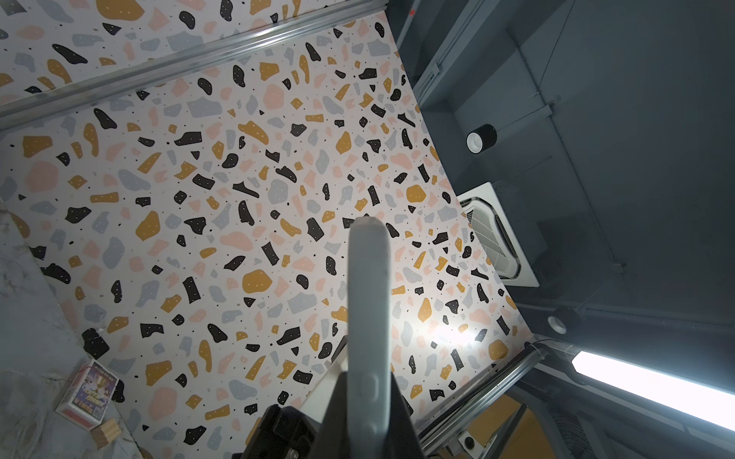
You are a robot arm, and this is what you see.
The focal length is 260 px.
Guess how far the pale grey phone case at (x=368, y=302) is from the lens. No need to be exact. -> 6 cm
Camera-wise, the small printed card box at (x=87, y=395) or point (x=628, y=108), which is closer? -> The small printed card box at (x=87, y=395)
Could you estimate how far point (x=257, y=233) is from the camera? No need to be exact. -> 64 cm
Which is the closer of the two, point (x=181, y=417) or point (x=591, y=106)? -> Point (x=181, y=417)
